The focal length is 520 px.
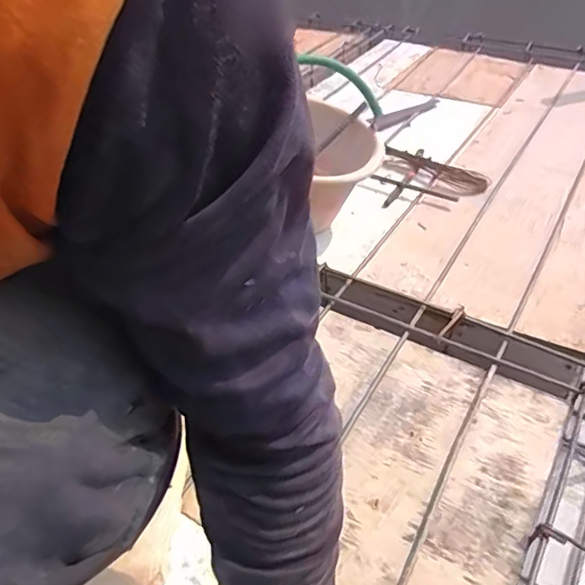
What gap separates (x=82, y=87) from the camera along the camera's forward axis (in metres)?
0.119

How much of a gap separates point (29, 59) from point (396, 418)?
0.598m

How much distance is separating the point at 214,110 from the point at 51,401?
120 mm

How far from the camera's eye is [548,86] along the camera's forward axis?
143.7 centimetres

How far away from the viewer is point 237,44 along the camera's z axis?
14.2cm

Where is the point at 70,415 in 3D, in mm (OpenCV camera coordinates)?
(-81, 45, 190)

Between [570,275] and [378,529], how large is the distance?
522 mm

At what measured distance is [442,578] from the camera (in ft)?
1.645

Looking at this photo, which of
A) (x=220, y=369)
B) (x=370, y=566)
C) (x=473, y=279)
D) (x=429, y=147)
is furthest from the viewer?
(x=429, y=147)

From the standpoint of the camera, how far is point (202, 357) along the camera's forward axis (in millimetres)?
211

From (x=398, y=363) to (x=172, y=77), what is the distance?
620 mm

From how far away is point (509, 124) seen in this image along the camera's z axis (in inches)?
50.14

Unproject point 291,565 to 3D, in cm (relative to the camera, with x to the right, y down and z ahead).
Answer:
(-0.1, 15.8, 30.0)

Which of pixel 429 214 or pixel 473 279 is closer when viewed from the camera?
pixel 473 279

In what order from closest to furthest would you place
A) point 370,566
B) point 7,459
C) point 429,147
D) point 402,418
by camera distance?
point 7,459 < point 370,566 < point 402,418 < point 429,147

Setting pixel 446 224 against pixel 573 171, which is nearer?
pixel 446 224

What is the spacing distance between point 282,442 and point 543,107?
135.7cm

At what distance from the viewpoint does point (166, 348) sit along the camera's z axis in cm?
21.3

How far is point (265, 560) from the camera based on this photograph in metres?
0.300

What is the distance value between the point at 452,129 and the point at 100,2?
1313 millimetres

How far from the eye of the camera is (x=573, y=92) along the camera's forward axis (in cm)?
140.6

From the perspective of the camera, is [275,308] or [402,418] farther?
[402,418]

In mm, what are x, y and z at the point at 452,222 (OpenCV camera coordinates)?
(294, -129, 954)
